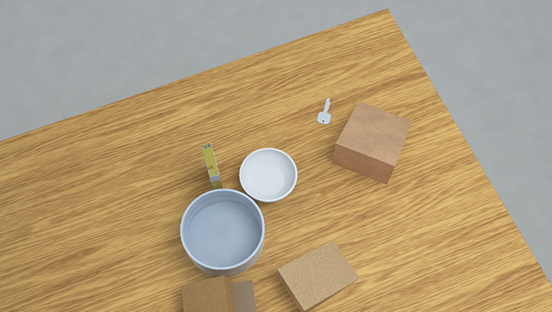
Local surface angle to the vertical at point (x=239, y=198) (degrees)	2
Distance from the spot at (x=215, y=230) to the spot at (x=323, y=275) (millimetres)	199
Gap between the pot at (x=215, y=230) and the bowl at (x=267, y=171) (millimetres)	10
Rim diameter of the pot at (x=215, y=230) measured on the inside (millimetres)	130
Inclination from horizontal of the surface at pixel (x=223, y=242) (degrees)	0
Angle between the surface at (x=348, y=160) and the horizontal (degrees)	90
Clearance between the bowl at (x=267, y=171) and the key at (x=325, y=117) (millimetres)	101
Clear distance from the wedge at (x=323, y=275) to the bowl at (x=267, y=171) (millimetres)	101
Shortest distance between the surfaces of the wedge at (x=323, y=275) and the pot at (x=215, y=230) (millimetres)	41
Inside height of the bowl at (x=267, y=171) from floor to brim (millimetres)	28
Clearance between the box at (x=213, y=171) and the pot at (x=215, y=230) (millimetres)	6
